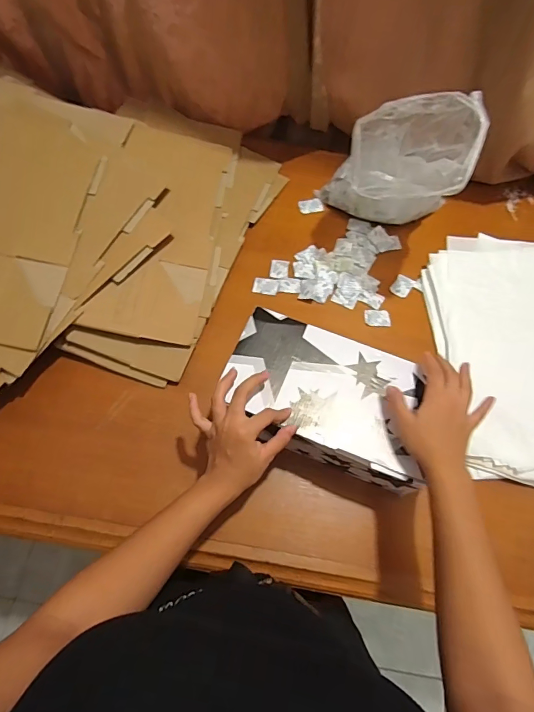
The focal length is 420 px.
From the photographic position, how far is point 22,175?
677 mm

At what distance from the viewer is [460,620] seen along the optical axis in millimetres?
357

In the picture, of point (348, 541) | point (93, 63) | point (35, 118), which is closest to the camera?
point (348, 541)

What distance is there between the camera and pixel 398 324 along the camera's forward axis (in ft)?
2.27

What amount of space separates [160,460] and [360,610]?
87.7 centimetres

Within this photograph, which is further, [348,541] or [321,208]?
[321,208]

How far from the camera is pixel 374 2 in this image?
24.65 inches

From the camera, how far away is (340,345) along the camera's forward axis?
0.56 m

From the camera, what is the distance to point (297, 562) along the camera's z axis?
0.54 meters

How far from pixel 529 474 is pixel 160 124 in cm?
84.0

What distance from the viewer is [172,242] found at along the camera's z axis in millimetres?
688

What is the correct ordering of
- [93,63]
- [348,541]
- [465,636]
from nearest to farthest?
[465,636]
[348,541]
[93,63]

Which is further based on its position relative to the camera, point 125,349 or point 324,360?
point 125,349

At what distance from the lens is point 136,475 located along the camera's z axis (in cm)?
58.8

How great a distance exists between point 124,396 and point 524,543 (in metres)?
0.60

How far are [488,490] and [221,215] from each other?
60.2cm

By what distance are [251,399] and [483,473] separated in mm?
346

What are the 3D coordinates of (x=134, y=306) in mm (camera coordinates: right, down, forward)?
(-205, -75, 649)

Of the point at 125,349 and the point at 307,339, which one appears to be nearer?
the point at 307,339

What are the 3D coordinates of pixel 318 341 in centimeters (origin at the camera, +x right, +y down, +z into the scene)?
(6.7, -1.8, 56.2)

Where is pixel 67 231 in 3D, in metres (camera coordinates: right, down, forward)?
(-0.305, -0.189, 0.645)

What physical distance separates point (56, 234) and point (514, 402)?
736 mm

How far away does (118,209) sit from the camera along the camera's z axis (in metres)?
0.67
